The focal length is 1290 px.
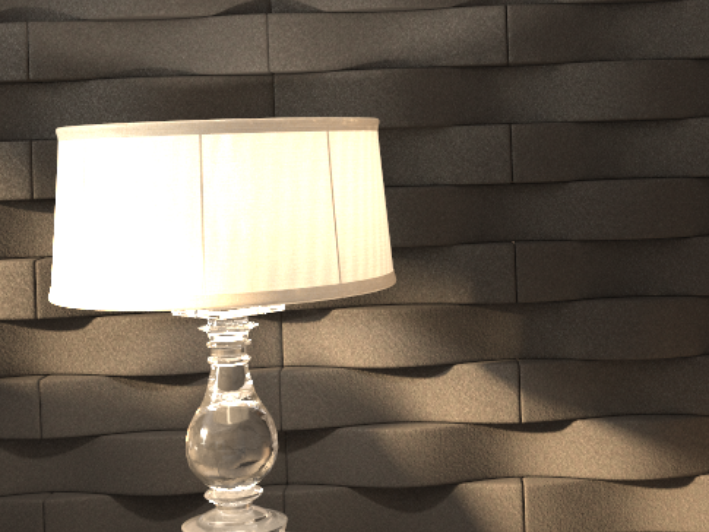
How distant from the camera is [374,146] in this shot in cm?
173

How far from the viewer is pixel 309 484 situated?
2239 millimetres

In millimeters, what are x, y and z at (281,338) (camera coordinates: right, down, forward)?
(-122, 121, 2223)

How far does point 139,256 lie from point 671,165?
3.18 ft

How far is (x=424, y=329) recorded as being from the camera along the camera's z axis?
216cm

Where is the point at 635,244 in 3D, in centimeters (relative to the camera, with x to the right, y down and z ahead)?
(47, -3, 215)

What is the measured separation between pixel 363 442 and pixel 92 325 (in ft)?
1.63

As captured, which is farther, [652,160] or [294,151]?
[652,160]

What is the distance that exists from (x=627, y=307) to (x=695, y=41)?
458mm

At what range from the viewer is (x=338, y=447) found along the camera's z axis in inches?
86.9

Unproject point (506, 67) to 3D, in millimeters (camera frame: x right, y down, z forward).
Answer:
(257, -335, 2147)

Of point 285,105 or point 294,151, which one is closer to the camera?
point 294,151

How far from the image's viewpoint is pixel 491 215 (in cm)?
217

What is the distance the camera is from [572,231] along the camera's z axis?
84.2 inches

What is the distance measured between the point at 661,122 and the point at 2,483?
1266mm

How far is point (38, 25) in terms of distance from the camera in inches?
85.2

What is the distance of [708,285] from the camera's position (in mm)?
2120

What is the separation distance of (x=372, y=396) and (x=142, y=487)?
0.41 metres

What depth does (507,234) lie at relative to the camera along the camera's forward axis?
2.17 meters

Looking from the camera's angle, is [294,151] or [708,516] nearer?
[294,151]

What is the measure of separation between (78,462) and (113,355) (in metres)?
0.20
